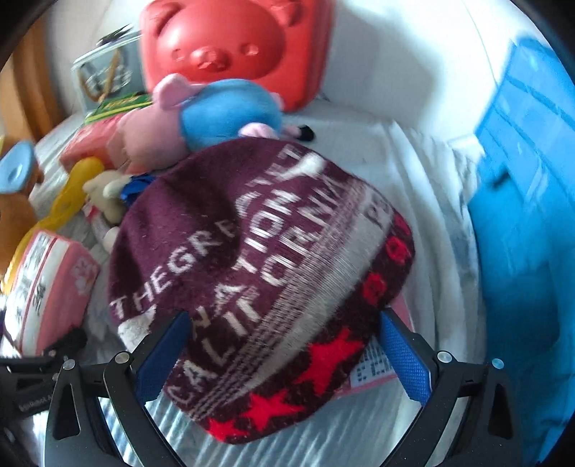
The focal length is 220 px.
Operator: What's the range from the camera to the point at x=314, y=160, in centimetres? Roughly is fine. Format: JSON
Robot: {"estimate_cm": 14}
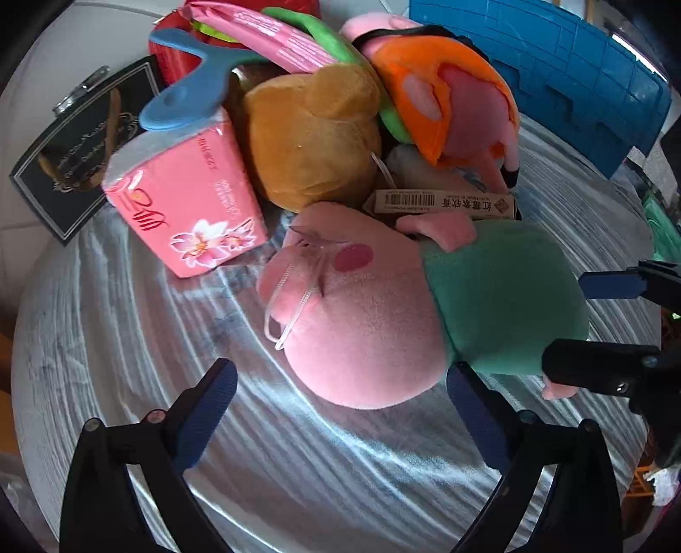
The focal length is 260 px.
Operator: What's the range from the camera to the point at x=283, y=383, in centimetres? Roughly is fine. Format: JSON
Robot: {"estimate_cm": 16}
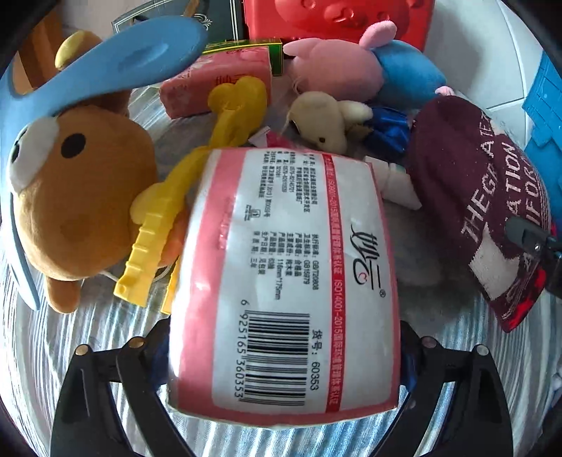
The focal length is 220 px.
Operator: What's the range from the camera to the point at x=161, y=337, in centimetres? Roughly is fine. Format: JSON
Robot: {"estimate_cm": 7}
